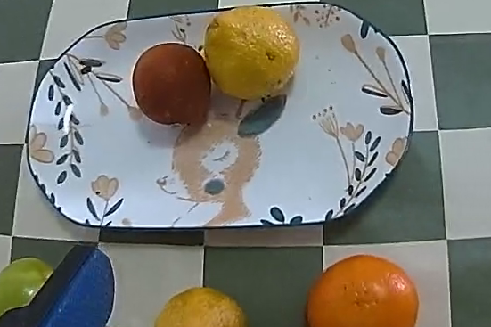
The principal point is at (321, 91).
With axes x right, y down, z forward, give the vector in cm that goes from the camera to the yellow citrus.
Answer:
(-4.0, -2.9, 33.5)
